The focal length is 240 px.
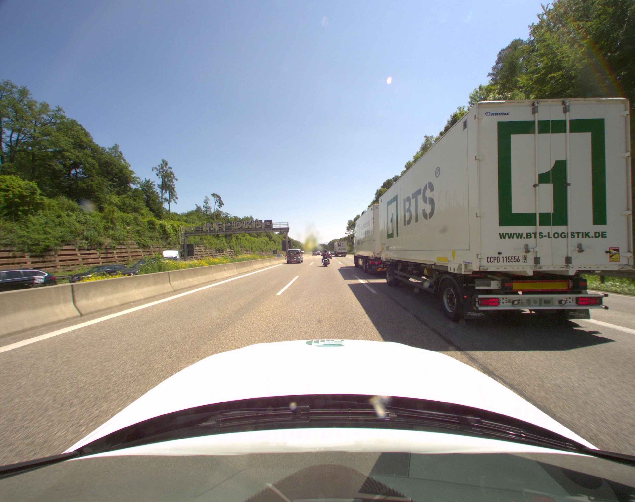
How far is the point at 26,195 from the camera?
23295mm

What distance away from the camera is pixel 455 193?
4746 mm

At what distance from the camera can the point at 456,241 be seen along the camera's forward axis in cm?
471

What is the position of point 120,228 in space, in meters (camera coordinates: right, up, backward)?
(-29.91, 3.15, -35.33)

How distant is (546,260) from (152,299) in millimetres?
10030

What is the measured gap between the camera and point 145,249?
128ft

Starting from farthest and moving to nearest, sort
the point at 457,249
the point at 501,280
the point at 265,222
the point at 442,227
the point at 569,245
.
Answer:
the point at 265,222, the point at 442,227, the point at 457,249, the point at 501,280, the point at 569,245

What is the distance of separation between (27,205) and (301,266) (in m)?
29.0

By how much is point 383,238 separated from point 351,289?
117 inches

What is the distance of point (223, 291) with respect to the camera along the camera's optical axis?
914 cm

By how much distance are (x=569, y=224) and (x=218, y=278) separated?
13638 millimetres

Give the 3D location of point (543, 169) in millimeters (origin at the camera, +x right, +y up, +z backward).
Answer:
(3303, 1174, -3539)

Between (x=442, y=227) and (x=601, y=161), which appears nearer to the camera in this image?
(x=601, y=161)

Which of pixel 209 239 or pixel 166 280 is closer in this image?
pixel 166 280

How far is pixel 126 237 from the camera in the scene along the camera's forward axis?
36.2 meters

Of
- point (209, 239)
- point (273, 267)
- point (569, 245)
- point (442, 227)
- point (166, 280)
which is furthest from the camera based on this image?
point (209, 239)

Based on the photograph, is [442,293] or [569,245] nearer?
[569,245]

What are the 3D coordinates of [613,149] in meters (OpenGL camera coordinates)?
(4.33, 1.47, -3.53)

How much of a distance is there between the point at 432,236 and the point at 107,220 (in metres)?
42.7

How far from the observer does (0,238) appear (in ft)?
71.2

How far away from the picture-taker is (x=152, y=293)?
8.26 m

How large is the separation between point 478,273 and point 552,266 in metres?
0.94

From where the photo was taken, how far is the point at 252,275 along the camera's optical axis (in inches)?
614
